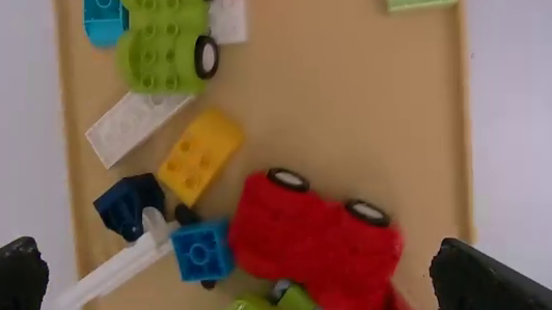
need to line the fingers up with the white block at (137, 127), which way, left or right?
Left.
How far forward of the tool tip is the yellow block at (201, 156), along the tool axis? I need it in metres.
0.147 m.
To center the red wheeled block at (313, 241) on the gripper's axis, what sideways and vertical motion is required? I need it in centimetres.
4.4 cm right, 9.1 cm down.
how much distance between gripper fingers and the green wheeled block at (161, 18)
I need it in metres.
0.189 m.
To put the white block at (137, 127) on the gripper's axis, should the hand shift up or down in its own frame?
Down.
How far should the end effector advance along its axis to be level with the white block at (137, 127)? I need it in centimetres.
17.6 cm.
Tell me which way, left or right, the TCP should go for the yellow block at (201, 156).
Left.
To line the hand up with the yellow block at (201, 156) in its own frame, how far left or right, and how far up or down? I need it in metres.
0.021 m left, 0.062 m down.
